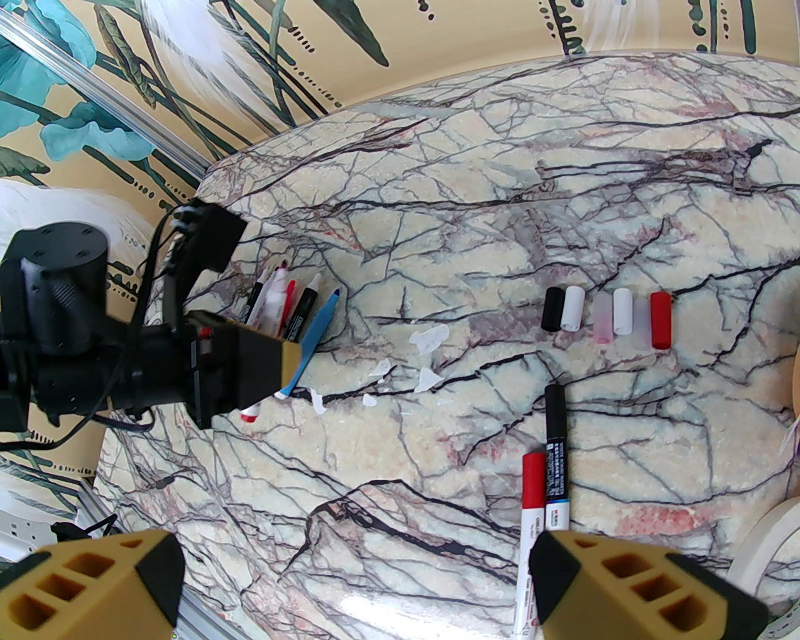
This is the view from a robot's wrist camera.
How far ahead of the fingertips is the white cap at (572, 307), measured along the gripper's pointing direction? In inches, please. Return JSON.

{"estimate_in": 7.6}

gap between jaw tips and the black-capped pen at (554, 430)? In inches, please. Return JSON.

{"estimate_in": 8.1}

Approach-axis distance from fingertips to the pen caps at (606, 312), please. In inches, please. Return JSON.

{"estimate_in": 7.1}

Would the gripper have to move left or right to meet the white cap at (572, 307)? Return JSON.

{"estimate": "right"}

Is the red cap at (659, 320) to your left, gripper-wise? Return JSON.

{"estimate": false}

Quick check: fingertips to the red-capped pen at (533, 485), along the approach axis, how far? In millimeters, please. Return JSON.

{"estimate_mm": 109}

